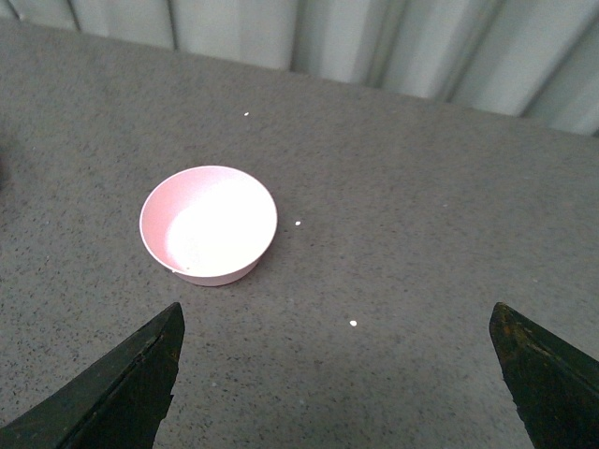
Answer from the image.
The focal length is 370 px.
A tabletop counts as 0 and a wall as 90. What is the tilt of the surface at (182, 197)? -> 71°.
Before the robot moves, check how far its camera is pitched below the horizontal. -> 54°.
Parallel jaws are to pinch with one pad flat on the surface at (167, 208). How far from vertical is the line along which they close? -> 75°.
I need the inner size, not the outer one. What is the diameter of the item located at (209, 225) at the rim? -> 11.5 cm.
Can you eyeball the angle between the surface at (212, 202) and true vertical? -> 34°.
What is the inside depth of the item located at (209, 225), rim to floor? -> 4.4 cm.
